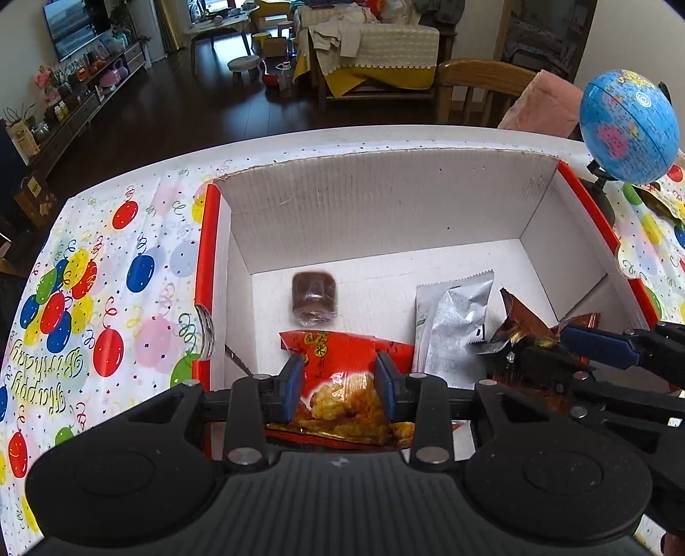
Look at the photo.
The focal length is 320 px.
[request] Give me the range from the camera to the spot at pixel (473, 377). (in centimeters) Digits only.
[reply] 18.8
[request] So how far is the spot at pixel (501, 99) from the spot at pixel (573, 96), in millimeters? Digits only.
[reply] 197
